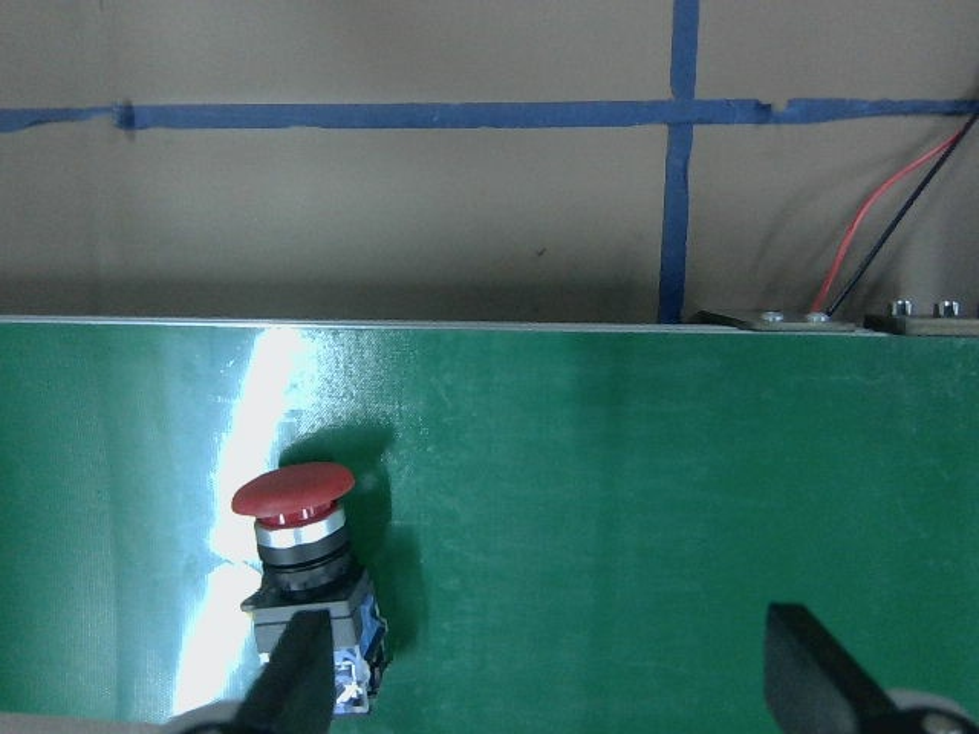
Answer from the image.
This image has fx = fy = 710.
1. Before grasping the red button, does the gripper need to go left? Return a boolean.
True
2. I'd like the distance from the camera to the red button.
About 23 centimeters.
